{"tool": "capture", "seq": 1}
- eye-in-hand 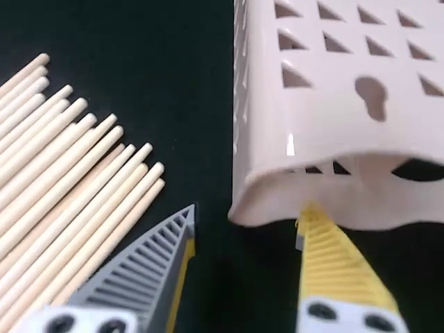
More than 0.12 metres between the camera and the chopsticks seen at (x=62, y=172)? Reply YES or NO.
YES
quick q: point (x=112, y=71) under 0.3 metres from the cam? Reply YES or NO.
YES
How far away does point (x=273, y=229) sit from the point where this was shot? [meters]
about 0.155 metres
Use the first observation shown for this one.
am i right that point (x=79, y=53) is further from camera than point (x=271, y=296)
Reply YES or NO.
YES
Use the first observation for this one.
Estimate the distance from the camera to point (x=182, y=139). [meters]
about 0.172 metres
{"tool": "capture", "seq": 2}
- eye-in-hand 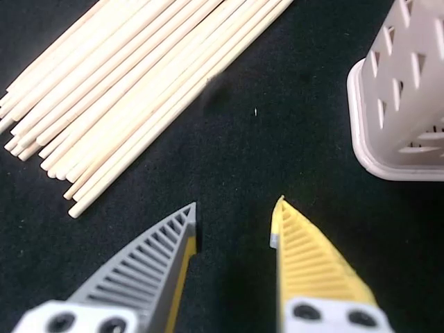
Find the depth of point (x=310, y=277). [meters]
about 0.091 metres
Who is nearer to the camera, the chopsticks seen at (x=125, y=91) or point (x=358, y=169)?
point (x=358, y=169)
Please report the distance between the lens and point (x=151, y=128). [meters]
about 0.176 metres
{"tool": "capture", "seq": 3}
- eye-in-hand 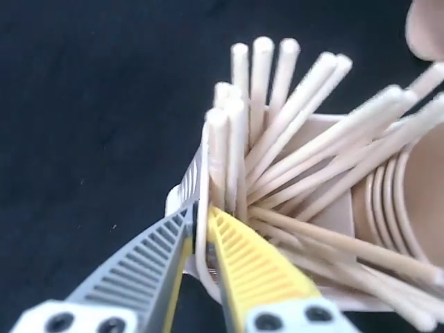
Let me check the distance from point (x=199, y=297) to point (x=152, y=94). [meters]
about 0.192 metres
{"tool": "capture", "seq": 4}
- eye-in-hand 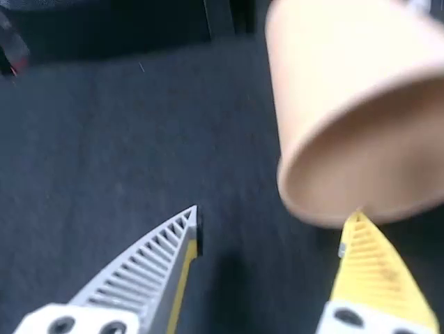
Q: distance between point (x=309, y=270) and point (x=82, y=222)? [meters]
about 0.112 metres
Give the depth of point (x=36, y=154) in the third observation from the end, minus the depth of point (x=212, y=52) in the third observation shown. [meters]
-0.131 metres
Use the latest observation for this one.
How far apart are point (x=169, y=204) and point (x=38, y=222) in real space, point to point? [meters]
about 0.069 metres
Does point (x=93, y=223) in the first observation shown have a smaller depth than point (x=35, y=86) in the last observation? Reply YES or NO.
YES
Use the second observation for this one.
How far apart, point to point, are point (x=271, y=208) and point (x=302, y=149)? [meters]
about 0.036 metres
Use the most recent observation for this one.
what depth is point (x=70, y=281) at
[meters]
about 0.146 metres
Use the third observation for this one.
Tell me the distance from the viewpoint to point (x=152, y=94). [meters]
about 0.301 metres
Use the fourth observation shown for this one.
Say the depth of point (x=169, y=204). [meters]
about 0.159 metres
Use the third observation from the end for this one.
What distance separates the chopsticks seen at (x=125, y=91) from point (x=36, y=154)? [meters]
about 0.062 metres
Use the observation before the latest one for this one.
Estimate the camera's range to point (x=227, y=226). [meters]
about 0.119 metres
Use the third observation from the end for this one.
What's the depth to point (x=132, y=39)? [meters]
about 0.199 metres
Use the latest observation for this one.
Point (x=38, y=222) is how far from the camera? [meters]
about 0.163 metres
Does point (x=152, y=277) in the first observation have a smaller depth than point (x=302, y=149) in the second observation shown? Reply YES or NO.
YES
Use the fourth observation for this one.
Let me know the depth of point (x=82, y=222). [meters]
about 0.160 metres
